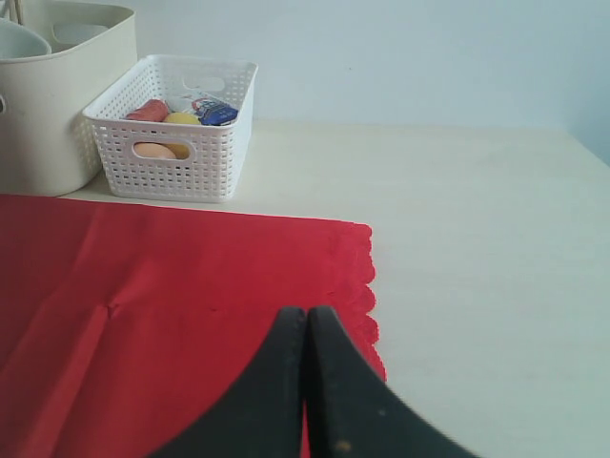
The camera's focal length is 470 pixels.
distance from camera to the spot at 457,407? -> 31 centimeters
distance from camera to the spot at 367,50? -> 63 centimeters
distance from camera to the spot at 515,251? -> 45 centimeters
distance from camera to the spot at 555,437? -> 29 centimeters
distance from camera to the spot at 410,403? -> 31 centimeters
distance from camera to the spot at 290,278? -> 39 centimeters
